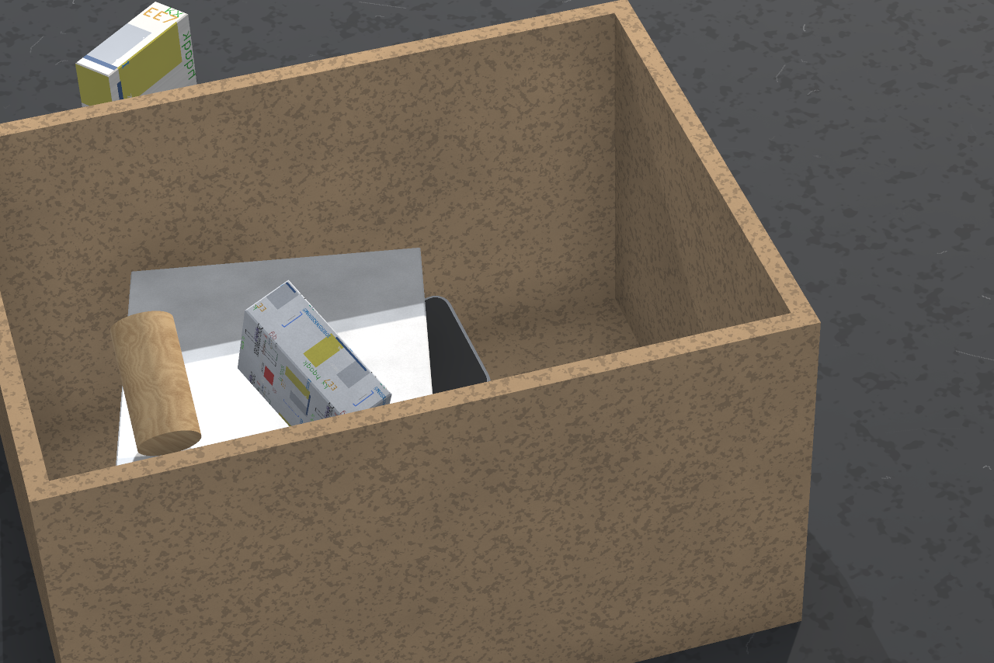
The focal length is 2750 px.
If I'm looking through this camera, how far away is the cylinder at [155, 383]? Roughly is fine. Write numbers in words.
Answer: One hundred forty-one centimetres
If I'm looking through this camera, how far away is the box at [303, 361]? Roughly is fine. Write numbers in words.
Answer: One hundred thirty-six centimetres
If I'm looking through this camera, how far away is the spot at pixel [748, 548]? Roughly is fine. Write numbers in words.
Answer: One hundred forty-seven centimetres
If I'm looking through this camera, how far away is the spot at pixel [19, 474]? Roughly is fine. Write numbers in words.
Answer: One hundred thirty-nine centimetres
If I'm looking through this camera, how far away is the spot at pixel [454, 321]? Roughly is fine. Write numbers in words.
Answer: One hundred sixty-one centimetres
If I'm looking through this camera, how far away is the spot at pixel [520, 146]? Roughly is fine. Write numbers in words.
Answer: One hundred sixty-three centimetres
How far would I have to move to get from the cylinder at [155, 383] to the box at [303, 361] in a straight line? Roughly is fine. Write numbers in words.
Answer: Nine centimetres
